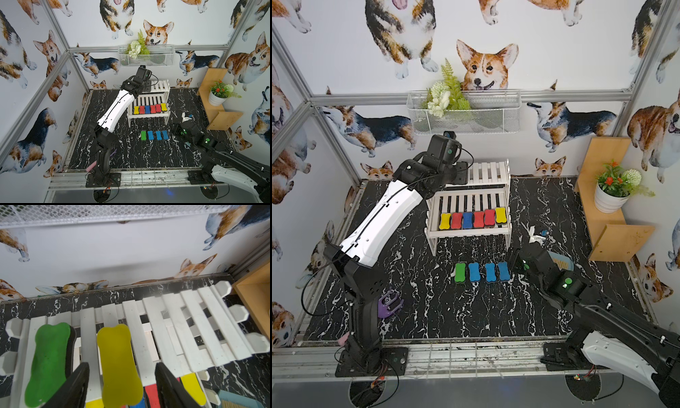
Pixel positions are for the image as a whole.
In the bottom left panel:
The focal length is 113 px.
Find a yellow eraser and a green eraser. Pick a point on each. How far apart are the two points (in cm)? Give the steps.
Yellow eraser: at (118, 354), depth ~ 11.0 cm
Green eraser: at (48, 363), depth ~ 11.1 cm
Offset across the image ~ 6.9 cm
Depth offset = 11.1 - 11.0 = 0.1 cm
Distance = sqrt(offset across the image**2 + depth offset**2) = sqrt(6.9**2 + 0.1**2) = 6.9 cm
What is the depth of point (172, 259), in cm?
44.4
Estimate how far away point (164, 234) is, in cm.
35.2
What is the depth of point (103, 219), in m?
0.160
